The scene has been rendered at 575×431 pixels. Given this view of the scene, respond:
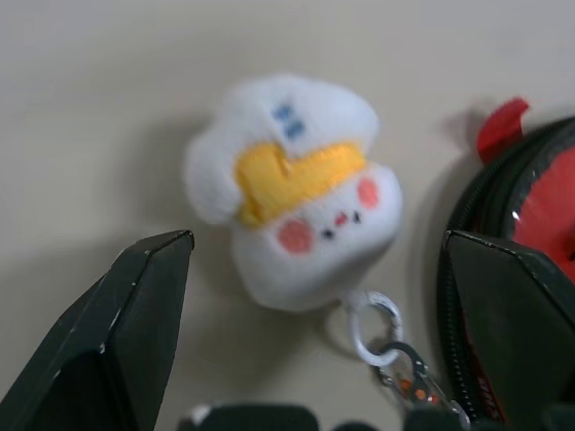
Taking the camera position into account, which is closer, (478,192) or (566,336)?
(566,336)

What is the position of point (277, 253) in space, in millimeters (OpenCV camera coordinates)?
(-3, 10, 106)

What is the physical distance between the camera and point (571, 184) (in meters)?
0.143

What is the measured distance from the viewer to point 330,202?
10.7 cm

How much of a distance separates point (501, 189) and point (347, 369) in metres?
0.080

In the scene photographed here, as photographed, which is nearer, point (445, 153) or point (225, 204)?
point (225, 204)

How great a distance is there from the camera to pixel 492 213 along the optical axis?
0.134 m

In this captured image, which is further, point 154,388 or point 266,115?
point 266,115

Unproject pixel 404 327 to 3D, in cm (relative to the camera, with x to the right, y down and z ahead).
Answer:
(3.8, 3.7, 13.3)

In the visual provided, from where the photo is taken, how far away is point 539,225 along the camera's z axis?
137mm

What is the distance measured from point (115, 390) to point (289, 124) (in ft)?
0.246

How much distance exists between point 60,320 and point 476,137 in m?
0.162

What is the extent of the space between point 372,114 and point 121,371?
0.100m

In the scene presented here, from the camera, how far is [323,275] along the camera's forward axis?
10.8 centimetres

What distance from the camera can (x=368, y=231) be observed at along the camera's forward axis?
0.362ft

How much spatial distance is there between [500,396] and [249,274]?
64mm

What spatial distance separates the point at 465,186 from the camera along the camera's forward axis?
15.7cm

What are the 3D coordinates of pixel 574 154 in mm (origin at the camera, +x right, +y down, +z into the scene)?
(106, -22, 146)

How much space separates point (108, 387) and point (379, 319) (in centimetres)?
9.2

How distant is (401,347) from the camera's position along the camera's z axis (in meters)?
0.128

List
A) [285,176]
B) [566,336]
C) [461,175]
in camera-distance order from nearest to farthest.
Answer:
1. [566,336]
2. [285,176]
3. [461,175]

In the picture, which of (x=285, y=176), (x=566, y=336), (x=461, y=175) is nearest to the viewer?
(x=566, y=336)

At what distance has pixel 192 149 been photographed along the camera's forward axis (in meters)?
0.116
